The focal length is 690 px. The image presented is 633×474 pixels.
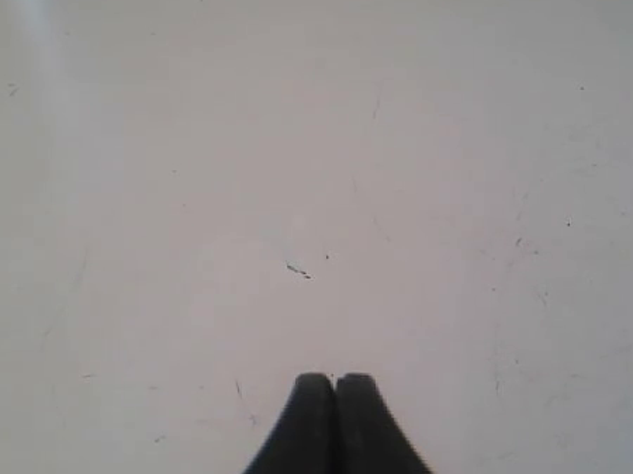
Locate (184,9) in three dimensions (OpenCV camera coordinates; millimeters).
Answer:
(-100, -174, 532)

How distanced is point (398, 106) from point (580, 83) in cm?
12.1

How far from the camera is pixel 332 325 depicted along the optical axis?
0.979 ft

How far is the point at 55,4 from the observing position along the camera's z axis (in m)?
0.54

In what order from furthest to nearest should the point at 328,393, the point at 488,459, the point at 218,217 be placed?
the point at 218,217 → the point at 488,459 → the point at 328,393

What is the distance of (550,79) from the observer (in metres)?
0.45

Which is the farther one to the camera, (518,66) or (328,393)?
(518,66)

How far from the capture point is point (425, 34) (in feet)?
1.64

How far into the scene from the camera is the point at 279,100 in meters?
0.44

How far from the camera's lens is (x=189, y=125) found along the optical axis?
416 mm

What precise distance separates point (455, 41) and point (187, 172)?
0.23 metres

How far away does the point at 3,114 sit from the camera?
428 mm

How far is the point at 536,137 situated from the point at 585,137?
0.03m

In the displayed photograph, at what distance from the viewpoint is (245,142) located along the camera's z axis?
403 mm

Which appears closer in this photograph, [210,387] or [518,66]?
[210,387]

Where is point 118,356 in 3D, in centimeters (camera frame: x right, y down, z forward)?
(-8.2, 4.9, 28.8)

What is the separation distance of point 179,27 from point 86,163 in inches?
6.58

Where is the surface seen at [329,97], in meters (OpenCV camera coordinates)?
(0.008, -0.088, 0.438)

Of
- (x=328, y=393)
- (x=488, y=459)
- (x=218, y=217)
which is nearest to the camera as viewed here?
(x=328, y=393)

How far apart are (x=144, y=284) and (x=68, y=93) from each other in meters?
0.19

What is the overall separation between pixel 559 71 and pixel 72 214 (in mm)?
319

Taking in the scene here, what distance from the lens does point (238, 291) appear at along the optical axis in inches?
12.36
